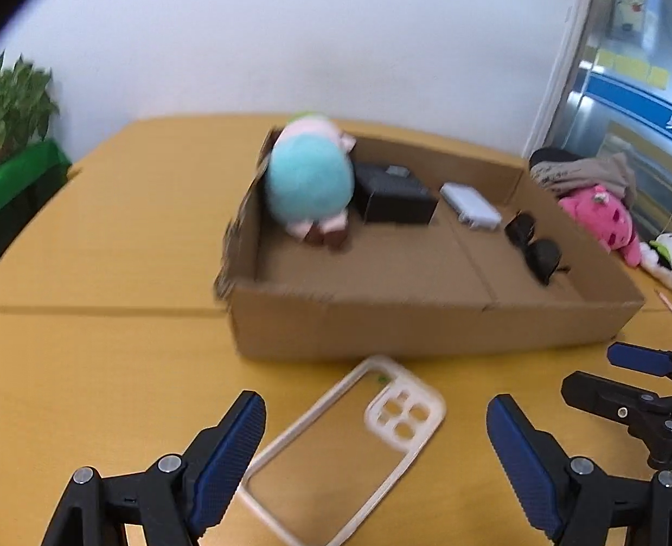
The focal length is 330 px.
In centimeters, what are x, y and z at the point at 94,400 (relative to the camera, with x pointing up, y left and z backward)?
(-9.2, 19.3, -19.7)

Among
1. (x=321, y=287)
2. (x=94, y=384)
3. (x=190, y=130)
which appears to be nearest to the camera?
(x=94, y=384)

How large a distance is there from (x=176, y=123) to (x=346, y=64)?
496 mm

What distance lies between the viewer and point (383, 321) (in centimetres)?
20.9

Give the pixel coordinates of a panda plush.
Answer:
(671, 259)

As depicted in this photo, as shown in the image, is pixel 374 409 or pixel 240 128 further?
pixel 240 128

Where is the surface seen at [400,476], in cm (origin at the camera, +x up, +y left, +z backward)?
(-13.5, -4.0, -18.8)

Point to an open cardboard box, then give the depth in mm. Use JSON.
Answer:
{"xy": [399, 323], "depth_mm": 214}

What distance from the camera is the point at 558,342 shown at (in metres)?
0.28

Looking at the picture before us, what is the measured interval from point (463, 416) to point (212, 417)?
0.19 m

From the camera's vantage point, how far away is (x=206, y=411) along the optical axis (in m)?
0.21

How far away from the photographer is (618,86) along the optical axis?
0.66m

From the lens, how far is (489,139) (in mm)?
1008

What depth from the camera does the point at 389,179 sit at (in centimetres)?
43.2

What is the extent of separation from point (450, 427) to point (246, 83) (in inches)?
37.92

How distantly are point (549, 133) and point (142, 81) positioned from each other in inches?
53.75

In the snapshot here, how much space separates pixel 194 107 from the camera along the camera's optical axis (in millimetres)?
842

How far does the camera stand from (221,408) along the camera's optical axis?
8.45 inches

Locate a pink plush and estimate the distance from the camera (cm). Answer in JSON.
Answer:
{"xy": [601, 215], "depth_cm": 49.8}

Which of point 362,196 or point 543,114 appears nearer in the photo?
point 362,196

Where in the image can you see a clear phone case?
(346, 465)
